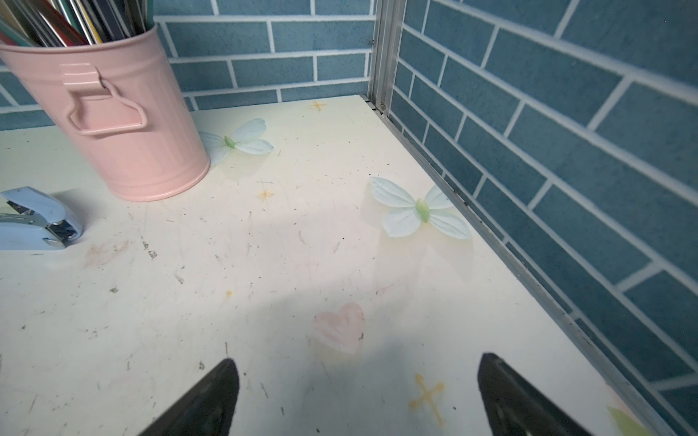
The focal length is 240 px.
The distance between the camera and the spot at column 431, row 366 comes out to 6.5 inches.
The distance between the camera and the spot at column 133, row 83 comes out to 7.0 inches.
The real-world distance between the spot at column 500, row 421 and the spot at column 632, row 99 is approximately 8.8 inches.
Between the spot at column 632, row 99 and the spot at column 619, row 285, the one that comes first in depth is the spot at column 632, row 99.
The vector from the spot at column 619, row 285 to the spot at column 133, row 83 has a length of 15.9 inches.
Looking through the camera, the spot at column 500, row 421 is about 3.2 inches away.
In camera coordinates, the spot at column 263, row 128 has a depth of 13.0 inches.
